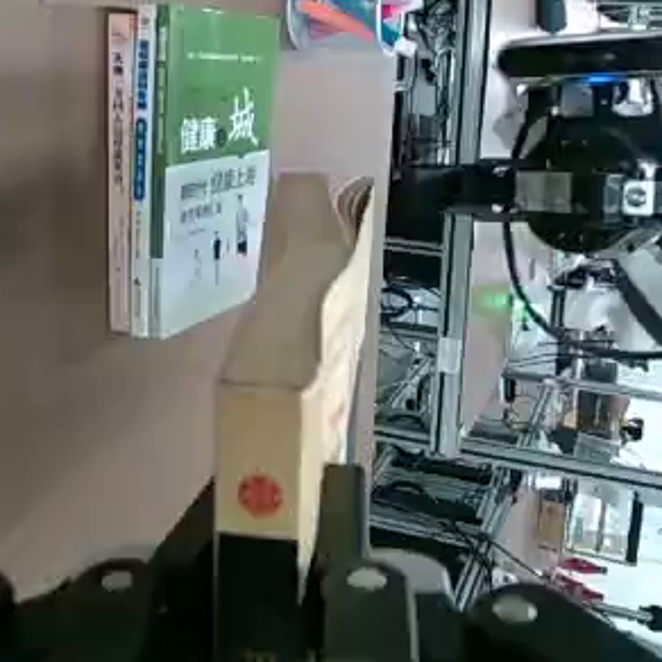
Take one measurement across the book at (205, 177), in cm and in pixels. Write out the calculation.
Physical size ≈ 23.6 cm
Endpoints: (202, 319), (210, 9)
Size in the image = √((210 − 202)² + (319 − 9)²) = 310 px
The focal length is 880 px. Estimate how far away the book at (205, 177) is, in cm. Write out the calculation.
Distance = focal length × physical size ÷ size in the image = 880 × 23.6 ÷ 310 = 67.0 cm
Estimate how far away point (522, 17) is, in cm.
221.5
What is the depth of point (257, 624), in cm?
10.7
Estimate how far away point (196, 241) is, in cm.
66.8
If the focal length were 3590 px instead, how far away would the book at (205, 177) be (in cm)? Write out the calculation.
Distance = focal length × physical size ÷ size in the image = 3590 × 23.6 ÷ 310 = 273.3 cm
